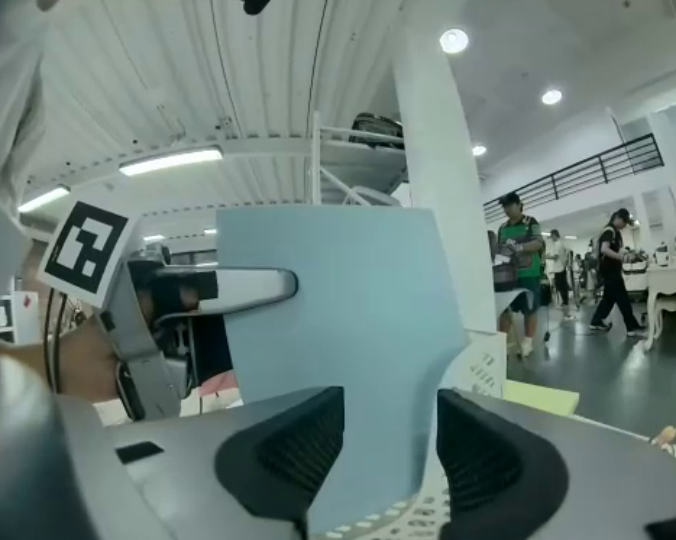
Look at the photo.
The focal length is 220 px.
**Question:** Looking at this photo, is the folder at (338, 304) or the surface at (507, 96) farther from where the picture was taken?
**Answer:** That would be the surface at (507, 96).

